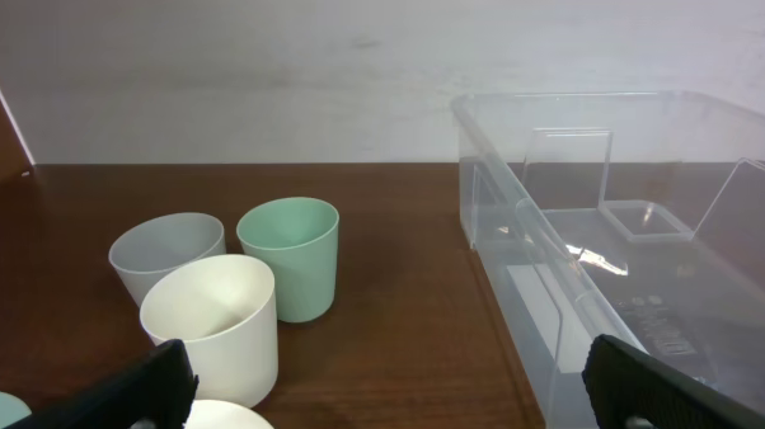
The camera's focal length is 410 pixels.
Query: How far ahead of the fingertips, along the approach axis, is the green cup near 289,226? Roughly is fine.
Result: Roughly 24 centimeters
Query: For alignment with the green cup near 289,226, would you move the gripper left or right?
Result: Left
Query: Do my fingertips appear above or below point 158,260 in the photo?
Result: Below
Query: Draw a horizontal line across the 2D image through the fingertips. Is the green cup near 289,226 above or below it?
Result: Above
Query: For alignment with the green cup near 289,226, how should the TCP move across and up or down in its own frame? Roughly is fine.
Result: Left by 9 centimeters, down by 9 centimeters
